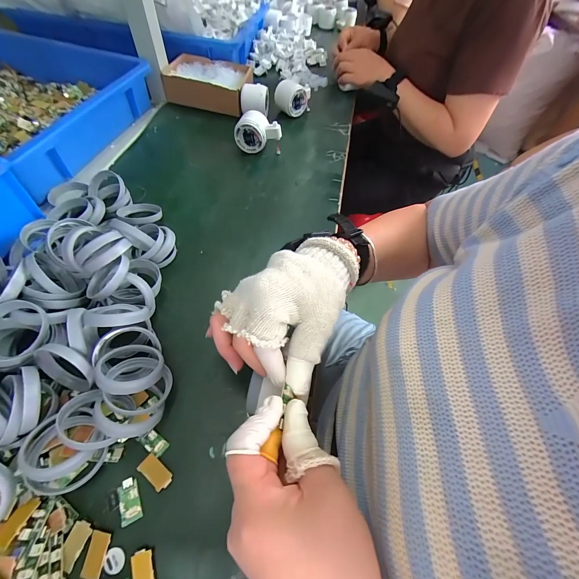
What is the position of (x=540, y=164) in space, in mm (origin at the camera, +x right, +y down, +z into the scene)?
(187, -93, 202)

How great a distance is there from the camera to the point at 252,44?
0.767 m

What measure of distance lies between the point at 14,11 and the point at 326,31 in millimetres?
958

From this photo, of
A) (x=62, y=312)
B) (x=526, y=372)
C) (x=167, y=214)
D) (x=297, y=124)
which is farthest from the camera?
(x=297, y=124)

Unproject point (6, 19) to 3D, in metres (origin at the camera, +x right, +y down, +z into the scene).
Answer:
(-0.725, -0.689, 0.694)

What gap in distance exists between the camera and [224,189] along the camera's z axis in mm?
478

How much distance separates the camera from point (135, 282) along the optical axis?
0.308 meters

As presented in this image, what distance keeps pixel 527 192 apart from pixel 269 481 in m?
0.259

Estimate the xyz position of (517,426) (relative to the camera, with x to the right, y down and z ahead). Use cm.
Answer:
(12.1, 7.3, 14.5)

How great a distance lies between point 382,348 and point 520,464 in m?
0.101

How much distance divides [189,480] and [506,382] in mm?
265

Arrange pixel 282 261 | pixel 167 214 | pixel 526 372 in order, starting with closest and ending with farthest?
pixel 526 372 → pixel 282 261 → pixel 167 214

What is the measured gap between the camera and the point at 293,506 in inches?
5.79

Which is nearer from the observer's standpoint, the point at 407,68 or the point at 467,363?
the point at 467,363

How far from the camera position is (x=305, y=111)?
24.71 inches

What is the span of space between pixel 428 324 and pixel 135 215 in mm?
433

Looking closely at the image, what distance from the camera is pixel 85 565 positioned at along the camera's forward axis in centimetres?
21.4

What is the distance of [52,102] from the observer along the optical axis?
0.535 m

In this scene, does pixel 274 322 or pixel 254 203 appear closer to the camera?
pixel 274 322

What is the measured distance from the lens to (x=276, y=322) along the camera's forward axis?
20.5cm

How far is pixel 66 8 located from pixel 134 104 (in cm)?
38.9

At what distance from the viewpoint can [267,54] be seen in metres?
0.774

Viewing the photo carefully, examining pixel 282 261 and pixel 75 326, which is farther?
pixel 75 326
